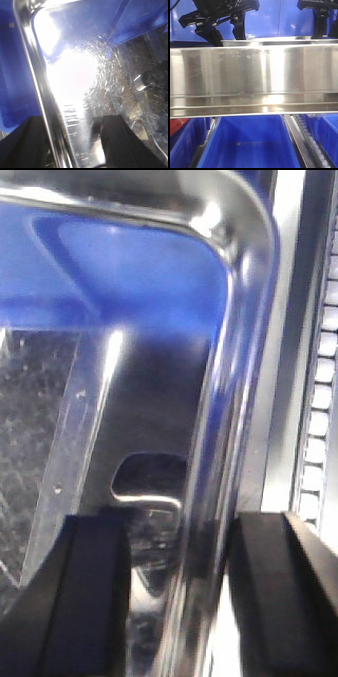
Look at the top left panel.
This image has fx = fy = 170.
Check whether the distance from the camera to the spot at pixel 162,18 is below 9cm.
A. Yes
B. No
B
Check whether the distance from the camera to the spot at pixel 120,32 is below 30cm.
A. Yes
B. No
A
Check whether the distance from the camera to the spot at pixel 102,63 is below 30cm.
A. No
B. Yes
B
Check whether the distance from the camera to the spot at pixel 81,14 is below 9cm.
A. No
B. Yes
A
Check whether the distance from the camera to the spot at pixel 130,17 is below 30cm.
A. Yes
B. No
A
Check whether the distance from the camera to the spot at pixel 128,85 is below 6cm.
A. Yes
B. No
B
